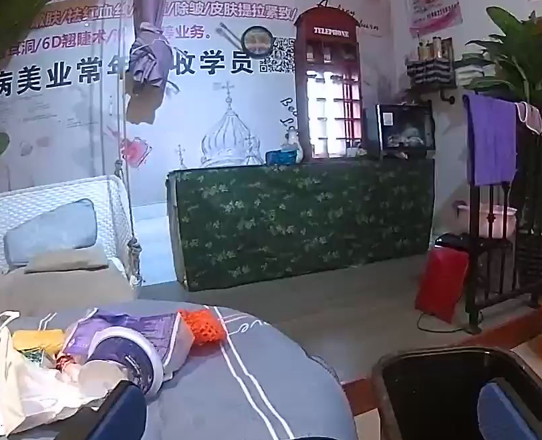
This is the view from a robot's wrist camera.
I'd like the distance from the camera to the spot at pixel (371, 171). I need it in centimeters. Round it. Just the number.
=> 275
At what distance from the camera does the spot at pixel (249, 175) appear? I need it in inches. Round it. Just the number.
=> 98
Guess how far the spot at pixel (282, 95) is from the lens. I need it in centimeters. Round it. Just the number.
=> 294
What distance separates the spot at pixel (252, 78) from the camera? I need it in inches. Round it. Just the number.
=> 112
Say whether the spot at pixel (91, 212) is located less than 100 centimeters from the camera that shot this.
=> no
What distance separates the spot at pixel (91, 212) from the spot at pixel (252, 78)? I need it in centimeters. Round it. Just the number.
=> 154
